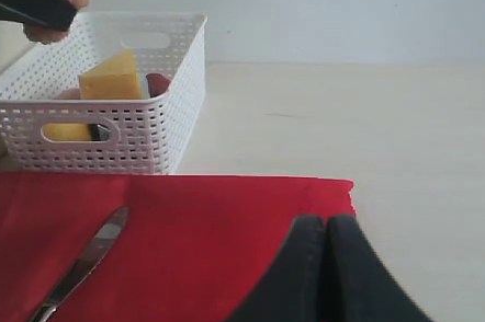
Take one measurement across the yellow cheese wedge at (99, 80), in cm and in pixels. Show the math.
Physical span: about 4.9 cm
Opposite edges: (79, 84), (137, 73)
Span in pixels = sqrt((137 - 79)^2 + (84 - 73)^2) = 59 px
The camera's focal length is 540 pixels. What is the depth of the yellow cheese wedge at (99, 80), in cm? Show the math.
Distance from the camera = focal length * physical span / span in pixels = 540 * 4.9 / 59 = 44.8 cm
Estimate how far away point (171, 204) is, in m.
0.43
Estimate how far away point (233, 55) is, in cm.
70.7
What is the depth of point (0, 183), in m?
0.44
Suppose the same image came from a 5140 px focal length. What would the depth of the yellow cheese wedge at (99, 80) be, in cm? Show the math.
Distance from the camera = focal length * physical span / span in pixels = 5140 * 4.9 / 59 = 426.9 cm
